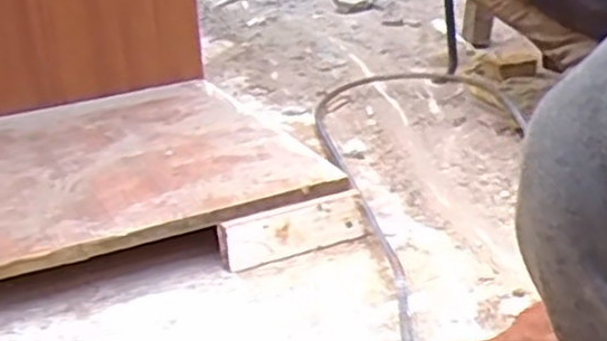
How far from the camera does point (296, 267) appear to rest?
98.3 cm

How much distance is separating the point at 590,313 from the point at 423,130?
1.13 m

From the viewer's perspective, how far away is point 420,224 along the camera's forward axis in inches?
42.12

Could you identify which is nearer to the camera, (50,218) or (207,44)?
(50,218)

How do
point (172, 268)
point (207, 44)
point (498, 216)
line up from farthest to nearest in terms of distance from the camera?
point (207, 44) → point (498, 216) → point (172, 268)

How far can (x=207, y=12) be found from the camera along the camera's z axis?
102.83 inches

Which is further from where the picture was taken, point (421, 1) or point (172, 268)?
point (421, 1)

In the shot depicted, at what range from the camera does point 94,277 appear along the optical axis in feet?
3.05

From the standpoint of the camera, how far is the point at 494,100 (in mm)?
1534

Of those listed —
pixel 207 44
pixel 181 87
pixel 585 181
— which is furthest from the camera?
pixel 207 44

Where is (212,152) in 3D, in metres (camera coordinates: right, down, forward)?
(-0.130, -0.026, 1.148)

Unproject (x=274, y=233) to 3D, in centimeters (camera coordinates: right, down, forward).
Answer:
(-3.6, 7.7, 99.4)

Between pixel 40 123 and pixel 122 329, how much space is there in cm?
55.4

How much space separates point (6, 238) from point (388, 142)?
0.66m

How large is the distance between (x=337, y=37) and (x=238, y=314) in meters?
1.37

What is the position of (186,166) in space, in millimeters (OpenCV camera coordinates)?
(-163, -6, 1109)

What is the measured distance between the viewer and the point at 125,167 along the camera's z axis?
1110mm

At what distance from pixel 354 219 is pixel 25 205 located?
423 mm

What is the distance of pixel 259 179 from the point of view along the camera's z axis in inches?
40.91

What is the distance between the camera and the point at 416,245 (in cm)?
101.9

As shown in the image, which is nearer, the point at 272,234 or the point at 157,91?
the point at 272,234

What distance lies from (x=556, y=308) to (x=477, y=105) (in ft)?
4.09

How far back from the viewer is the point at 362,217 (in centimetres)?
103.2
